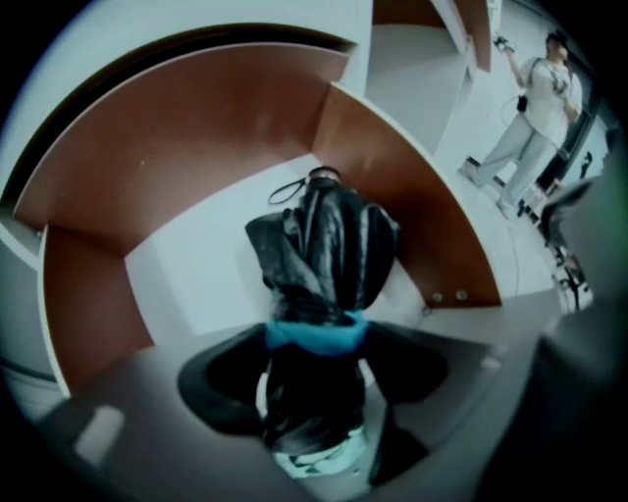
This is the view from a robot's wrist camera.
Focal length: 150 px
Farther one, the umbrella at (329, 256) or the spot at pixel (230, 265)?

spot at pixel (230, 265)

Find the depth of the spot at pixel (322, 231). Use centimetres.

10.4

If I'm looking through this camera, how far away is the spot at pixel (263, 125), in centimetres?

10.8

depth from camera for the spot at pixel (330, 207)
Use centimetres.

11.0

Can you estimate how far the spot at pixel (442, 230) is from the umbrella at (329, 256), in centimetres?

10.4

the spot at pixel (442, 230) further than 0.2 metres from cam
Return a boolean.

false

